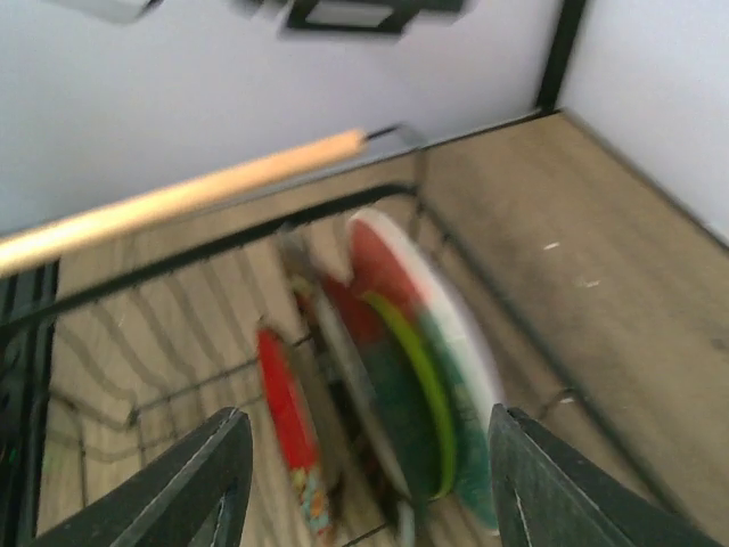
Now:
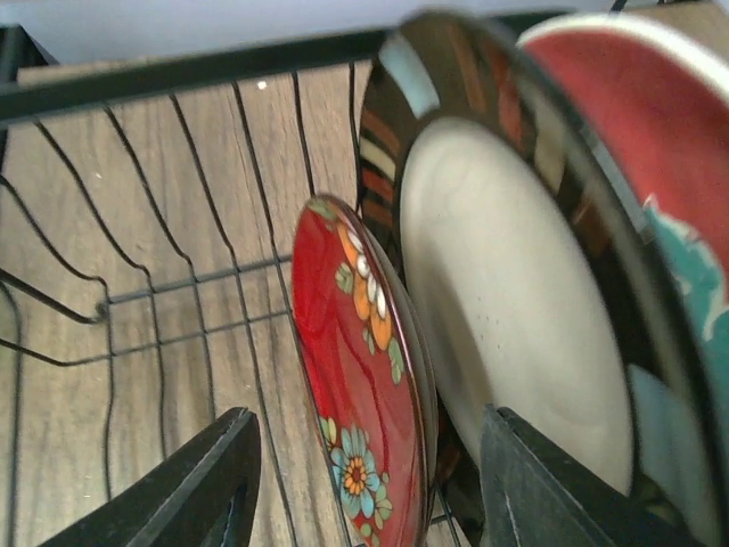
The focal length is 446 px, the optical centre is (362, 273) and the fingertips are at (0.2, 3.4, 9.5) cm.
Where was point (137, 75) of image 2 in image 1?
[145, 270]
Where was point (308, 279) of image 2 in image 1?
[271, 370]
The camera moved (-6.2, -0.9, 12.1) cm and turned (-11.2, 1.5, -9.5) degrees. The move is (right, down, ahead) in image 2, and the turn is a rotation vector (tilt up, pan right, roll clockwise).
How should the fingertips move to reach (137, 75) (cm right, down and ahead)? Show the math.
Match in image 1: (145, 270)
Lens distortion: small
Corrected for the turn = (145, 270) rotated by (11.2, -1.5, 9.5) degrees = (135, 143)
Disparity in y = 143 - 75 = 68 px
Pixels from centre = 143 - 273 = -130 px
Depth = (focal length * move down - pixels from centre * move ahead) / disparity = (446 * (-0.9) - (-130) * 12.1) / 68 = (-401.4 - (-1573)) / 68 = 1171.6 / 68 = 17.2 cm
Right of the camera = (x - centre x) * depth / focal length = (137 - 362) * 17.2 / 446 = -8.7 cm
Down from the camera = (y - centre y) * depth / focal length = (75 - 273) * 17.2 / 446 = -7.6 cm
From the fingertips = (right, down, depth) - fingertips = (-8.7, -7.6, 17.2) - (0.2, 3.4, 9.5) = (-8.9, -11.0, 7.7) cm
Would the fingertips close on that exact spot? no
